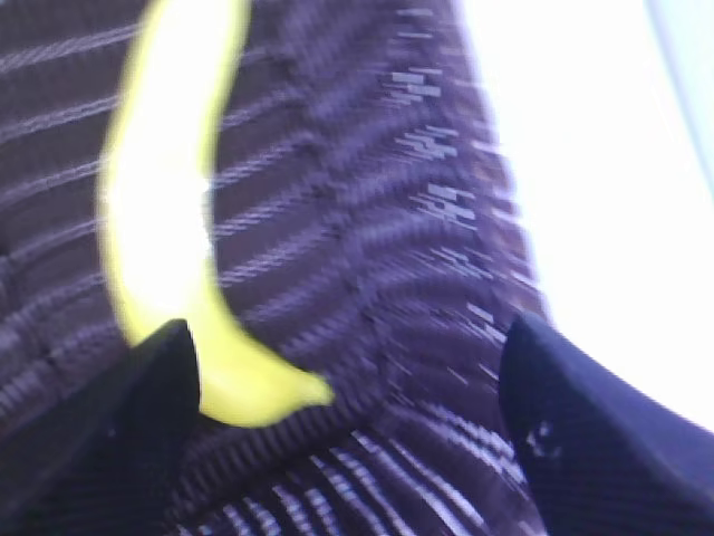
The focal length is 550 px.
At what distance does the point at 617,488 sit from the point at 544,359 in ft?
0.088

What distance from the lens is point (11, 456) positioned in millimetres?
72

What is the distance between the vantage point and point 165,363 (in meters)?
0.101

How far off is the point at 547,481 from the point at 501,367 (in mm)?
27

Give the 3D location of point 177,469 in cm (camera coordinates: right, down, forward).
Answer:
(-3.6, 4.3, 10.8)

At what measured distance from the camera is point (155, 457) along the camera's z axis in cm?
9.7

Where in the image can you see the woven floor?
(379, 258)

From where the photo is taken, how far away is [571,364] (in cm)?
9.5

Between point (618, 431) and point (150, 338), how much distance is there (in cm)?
8.3

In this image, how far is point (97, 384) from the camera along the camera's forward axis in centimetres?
9.1

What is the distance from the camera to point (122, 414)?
0.084 m

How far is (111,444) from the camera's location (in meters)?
0.080

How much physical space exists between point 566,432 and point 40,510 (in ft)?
0.249

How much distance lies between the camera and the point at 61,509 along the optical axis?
6.6 cm

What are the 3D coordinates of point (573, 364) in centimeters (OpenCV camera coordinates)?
(3.7, 2.0, 9.5)
